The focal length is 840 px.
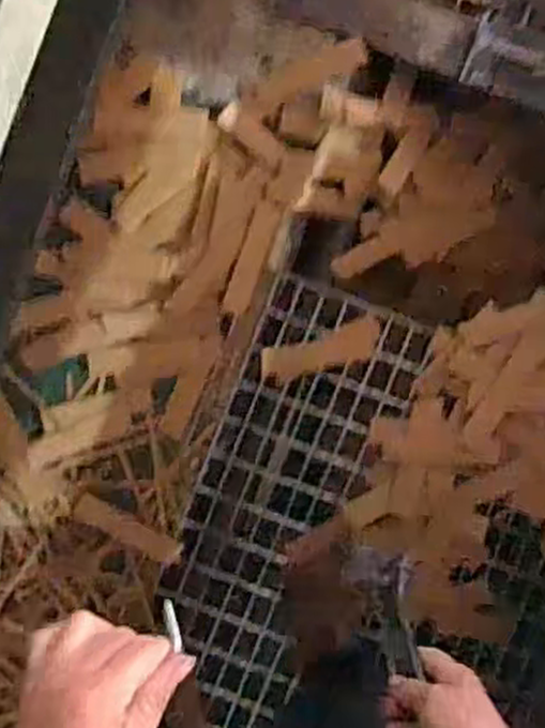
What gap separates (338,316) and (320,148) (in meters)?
0.244

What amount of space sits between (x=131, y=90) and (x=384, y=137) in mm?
370

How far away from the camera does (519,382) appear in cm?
116.2

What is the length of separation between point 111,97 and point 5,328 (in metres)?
0.354

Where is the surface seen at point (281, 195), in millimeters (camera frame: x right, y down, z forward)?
(12, -241, 1201)

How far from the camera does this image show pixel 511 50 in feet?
3.816

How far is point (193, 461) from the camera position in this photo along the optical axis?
123.7cm

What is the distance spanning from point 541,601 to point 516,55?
2.560ft

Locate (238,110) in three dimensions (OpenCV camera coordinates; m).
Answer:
(-0.047, -0.351, 1.168)

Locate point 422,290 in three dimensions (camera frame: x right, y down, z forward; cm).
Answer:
(23.7, -11.6, 131.8)

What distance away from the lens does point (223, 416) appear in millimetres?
1230

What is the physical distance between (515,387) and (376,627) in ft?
1.285

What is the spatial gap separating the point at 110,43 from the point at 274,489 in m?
0.668

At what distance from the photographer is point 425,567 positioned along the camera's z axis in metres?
1.169

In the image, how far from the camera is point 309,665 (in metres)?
1.212

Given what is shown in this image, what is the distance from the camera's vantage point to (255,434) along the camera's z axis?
1.234 meters

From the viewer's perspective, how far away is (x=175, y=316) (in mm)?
1210

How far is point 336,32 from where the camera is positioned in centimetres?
118.0
